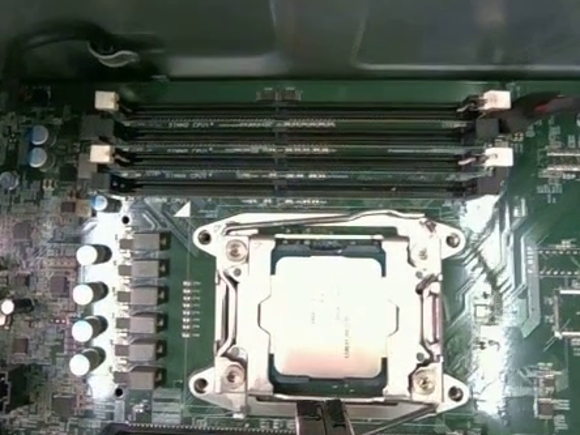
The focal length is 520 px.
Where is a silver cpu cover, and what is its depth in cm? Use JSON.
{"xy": [329, 297], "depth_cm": 18.7}
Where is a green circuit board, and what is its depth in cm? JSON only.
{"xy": [562, 277], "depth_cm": 19.1}
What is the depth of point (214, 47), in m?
0.187
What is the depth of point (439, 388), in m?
0.184
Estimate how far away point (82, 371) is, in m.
0.190
